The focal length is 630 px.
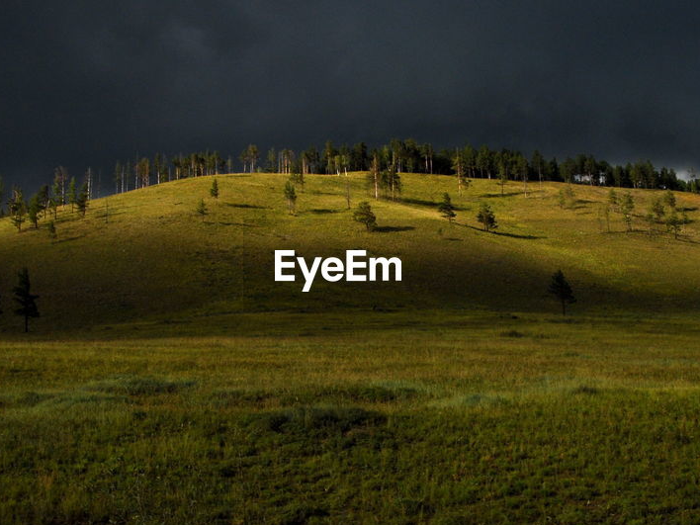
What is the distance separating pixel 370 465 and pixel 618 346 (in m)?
39.6

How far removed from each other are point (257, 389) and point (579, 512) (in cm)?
1544

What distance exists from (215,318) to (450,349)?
37792 millimetres

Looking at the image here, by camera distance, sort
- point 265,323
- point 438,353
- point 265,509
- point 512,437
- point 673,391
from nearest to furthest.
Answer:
point 265,509, point 512,437, point 673,391, point 438,353, point 265,323

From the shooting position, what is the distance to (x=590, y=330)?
203 ft

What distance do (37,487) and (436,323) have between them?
55.7 meters

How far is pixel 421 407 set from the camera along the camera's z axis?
69.7 feet

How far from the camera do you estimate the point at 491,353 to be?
43.4 meters

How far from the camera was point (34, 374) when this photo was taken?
33713 mm

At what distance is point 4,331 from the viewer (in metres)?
82.0

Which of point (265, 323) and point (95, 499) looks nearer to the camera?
point (95, 499)

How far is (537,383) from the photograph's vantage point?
1096 inches

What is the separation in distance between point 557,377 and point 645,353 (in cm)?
1802

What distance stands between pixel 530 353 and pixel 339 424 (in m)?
27.5

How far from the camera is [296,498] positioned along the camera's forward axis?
46.1ft

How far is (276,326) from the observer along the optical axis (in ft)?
219

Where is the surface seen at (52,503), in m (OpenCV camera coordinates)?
(-5.93, 4.94, 13.65)

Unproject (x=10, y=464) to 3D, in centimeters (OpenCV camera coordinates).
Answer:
(-791, 482, 1605)

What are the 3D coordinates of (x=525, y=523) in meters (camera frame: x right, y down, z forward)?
(3.66, 5.43, 12.55)

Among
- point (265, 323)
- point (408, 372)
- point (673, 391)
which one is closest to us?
point (673, 391)

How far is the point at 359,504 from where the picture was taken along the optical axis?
44.8 ft

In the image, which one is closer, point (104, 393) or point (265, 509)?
point (265, 509)
